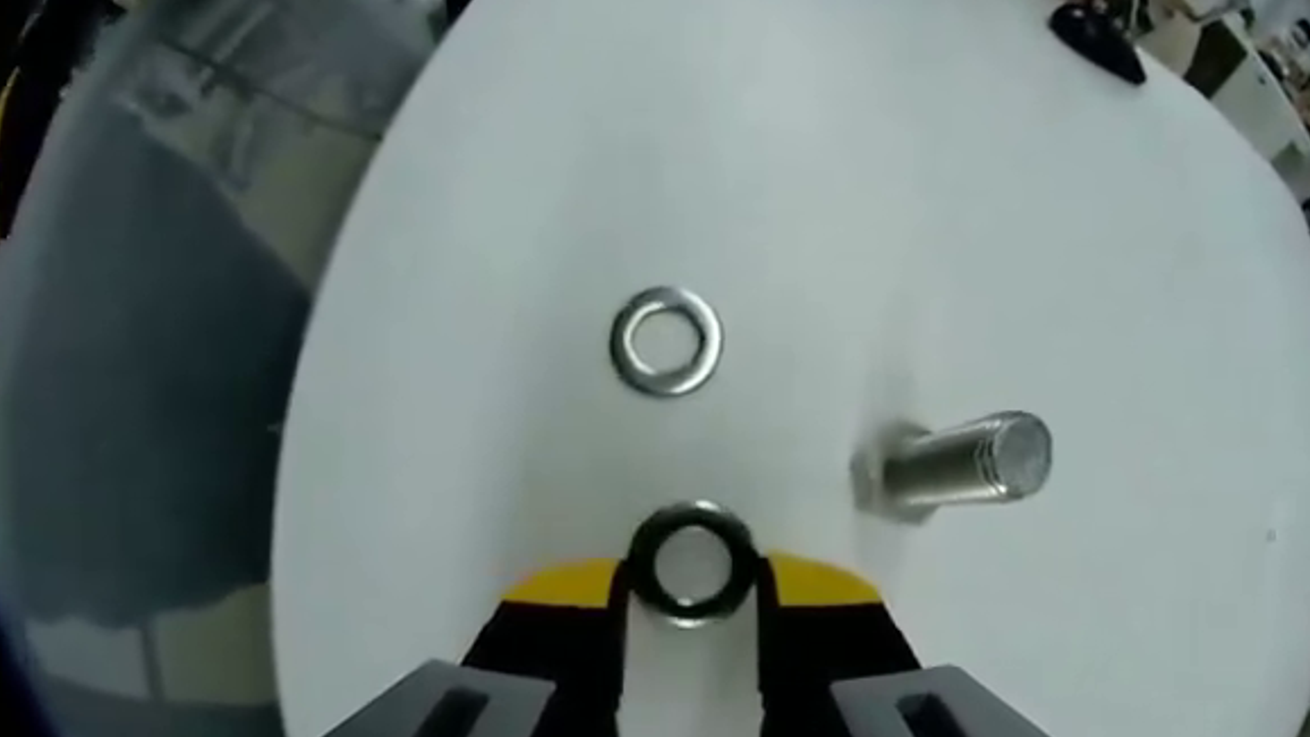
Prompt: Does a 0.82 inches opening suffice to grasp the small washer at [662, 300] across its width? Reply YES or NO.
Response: NO

